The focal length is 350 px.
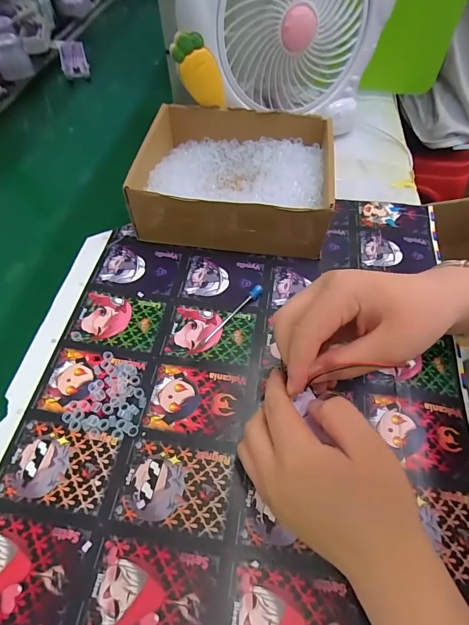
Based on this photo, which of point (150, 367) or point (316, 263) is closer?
point (150, 367)

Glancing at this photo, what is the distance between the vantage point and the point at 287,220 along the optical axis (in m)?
0.352

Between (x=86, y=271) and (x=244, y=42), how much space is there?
0.319m

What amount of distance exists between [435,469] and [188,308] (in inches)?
9.85

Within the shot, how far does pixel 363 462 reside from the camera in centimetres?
20.2

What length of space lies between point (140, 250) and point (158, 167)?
0.102 m

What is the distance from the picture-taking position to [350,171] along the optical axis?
473mm

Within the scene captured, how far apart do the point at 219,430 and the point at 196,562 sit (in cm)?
9.0

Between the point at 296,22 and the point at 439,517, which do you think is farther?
the point at 296,22

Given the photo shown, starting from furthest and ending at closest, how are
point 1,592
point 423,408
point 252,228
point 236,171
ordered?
point 236,171 > point 252,228 > point 423,408 > point 1,592

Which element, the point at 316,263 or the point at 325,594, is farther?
the point at 316,263

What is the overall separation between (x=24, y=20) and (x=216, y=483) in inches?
33.96

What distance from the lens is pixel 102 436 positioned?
0.286 m

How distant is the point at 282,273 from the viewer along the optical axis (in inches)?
15.01

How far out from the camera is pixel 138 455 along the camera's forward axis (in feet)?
0.915

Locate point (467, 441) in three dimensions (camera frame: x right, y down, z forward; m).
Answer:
(0.188, 0.104, 0.286)

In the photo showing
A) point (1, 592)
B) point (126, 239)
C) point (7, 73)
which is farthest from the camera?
point (7, 73)

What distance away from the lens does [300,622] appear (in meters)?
0.224

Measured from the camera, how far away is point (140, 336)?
339 millimetres

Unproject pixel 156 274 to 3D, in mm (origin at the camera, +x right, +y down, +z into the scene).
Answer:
(-83, -41, 381)

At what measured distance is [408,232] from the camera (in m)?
0.415

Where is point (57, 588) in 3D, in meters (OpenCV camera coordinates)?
(-0.116, 0.181, 0.232)

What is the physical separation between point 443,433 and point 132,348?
276mm
